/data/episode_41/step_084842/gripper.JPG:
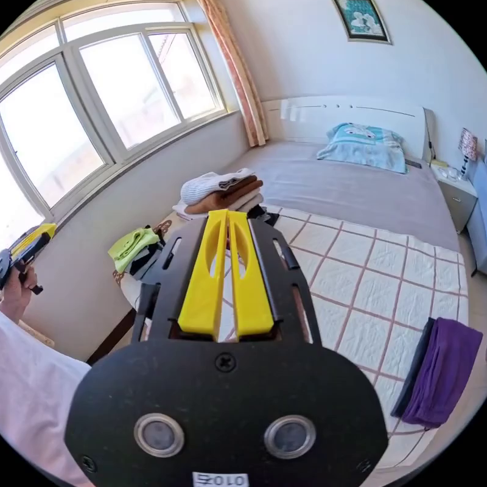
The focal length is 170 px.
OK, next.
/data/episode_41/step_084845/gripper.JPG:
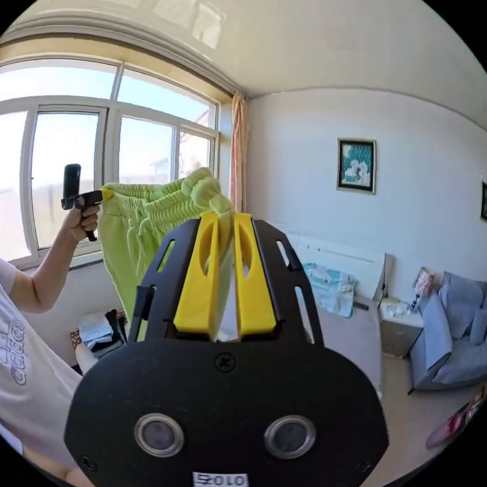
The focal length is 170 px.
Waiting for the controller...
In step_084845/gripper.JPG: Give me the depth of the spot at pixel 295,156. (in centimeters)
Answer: 209.2
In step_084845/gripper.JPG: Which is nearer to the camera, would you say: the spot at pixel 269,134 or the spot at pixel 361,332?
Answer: spot at pixel 361,332
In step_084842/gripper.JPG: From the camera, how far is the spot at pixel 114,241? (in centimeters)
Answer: 111.1
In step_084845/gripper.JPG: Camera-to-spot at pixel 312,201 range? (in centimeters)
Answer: 211.7
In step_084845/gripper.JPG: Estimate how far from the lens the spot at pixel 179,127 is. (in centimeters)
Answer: 170.6
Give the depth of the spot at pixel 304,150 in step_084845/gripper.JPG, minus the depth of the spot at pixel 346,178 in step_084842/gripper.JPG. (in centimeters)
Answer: 85.1
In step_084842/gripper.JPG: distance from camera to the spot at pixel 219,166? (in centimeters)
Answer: 176.1
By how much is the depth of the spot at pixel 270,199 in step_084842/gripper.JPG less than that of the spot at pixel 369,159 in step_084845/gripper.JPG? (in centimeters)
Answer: 43.9
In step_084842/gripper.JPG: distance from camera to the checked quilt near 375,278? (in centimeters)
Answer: 60.3
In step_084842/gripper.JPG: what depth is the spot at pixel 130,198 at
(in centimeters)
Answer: 112.9
